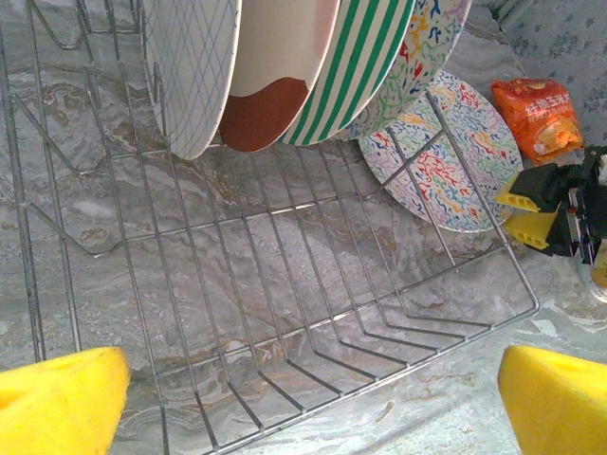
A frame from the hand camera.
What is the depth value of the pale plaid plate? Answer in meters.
0.275 m
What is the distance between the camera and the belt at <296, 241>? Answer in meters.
Not found
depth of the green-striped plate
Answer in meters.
0.282 m
